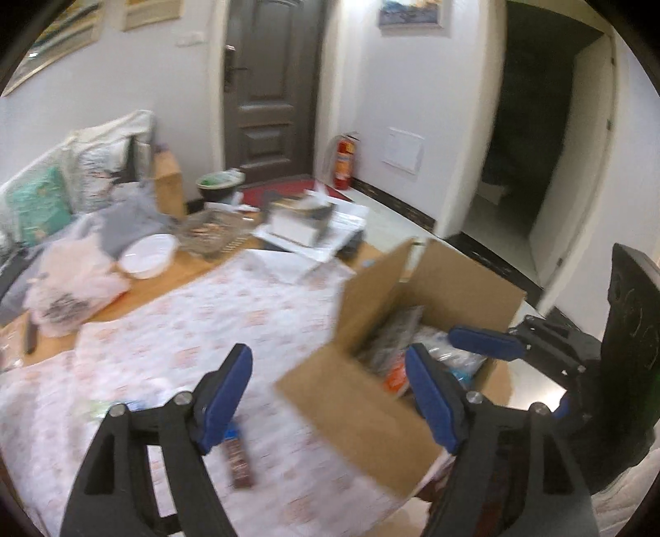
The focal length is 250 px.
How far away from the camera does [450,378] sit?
85 mm

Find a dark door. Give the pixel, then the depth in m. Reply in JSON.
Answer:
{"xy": [272, 91], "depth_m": 1.578}

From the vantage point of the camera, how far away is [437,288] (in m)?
0.297

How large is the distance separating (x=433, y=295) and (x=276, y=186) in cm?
208.2

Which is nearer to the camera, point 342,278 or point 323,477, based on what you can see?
point 323,477

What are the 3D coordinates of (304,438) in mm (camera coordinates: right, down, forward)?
(-30, 190, 260)

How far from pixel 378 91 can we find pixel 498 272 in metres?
1.560

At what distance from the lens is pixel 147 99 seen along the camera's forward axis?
0.927m

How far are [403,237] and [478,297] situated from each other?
1380mm

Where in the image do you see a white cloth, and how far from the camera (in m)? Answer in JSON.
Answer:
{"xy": [215, 322], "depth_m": 0.380}

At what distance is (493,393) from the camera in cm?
21.3

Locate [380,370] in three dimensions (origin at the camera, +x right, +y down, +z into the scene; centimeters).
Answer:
(5.6, 9.8, 25.8)

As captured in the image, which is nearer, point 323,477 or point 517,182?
point 323,477

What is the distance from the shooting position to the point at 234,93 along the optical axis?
1.414 metres

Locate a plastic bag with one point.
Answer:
(70, 289)

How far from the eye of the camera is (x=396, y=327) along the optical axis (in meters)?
0.301

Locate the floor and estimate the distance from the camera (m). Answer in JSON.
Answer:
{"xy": [396, 215], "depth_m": 1.824}

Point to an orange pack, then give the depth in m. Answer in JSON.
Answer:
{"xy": [394, 374], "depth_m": 0.244}

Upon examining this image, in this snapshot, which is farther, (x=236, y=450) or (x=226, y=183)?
(x=226, y=183)

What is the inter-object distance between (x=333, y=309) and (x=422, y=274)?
173mm

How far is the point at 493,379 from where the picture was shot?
220 millimetres

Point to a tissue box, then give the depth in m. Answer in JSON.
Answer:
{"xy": [301, 217], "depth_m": 0.460}

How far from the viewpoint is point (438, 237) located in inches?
64.46
